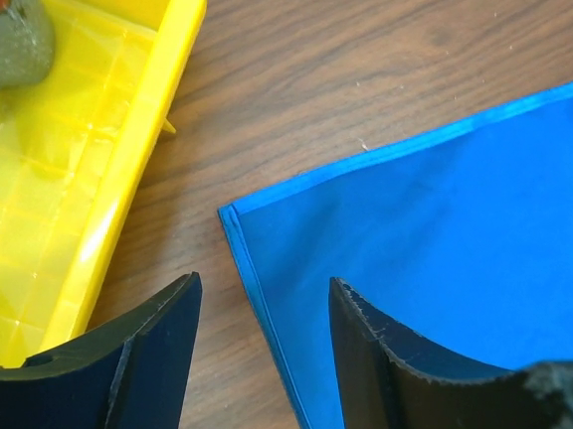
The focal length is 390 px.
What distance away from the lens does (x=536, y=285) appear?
229mm

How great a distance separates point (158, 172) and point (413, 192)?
14.4cm

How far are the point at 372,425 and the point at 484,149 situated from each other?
197 mm

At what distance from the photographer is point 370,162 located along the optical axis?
222 millimetres

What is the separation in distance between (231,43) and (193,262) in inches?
4.84

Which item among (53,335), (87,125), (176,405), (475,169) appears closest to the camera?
(176,405)

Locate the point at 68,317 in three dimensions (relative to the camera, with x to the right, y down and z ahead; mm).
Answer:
(-86, 40, 150)

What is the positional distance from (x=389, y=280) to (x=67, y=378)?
19.1 cm

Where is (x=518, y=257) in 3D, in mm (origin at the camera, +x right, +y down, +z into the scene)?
(138, 26, 229)

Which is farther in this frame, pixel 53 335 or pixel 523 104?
pixel 523 104

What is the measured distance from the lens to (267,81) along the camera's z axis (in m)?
0.216

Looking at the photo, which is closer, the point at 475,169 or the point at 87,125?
the point at 87,125

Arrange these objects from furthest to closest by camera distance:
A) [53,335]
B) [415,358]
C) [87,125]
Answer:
[87,125] > [53,335] > [415,358]

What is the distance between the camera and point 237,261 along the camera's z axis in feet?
0.704

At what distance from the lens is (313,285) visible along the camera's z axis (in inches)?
8.61

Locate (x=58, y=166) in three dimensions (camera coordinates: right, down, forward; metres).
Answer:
(-0.121, -0.026, 0.204)

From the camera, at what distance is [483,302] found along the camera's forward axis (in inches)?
8.93

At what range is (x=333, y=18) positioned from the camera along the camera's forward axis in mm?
220

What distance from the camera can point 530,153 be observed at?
229mm

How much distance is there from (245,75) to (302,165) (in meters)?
0.059

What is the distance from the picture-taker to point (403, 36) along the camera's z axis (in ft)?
0.733

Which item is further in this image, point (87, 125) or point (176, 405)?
point (87, 125)

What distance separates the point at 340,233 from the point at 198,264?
81 mm
